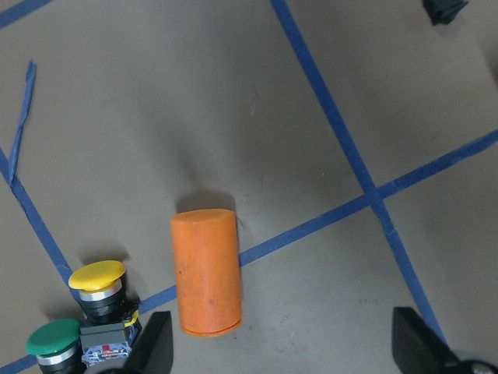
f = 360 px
(1) How far would the fingers have to move in a straight line to touch the green-capped button at [52, 338] (mm)? Roughly is fine. Leave out the unit.
Solution: 201
(2) How far would the fingers have to move in a straight line to touch the yellow button at [94, 276] (mm)? Roughly is fine. Leave out the unit.
Solution: 170
